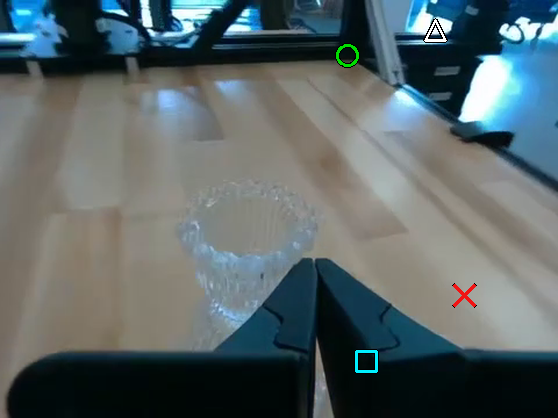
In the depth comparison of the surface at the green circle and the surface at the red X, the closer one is the surface at the red X.
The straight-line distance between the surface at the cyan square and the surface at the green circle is 56.6 cm.
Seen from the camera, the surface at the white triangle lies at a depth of 63.8 cm.
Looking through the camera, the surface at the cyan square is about 6.0 cm away.
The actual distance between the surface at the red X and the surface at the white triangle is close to 58.2 cm.
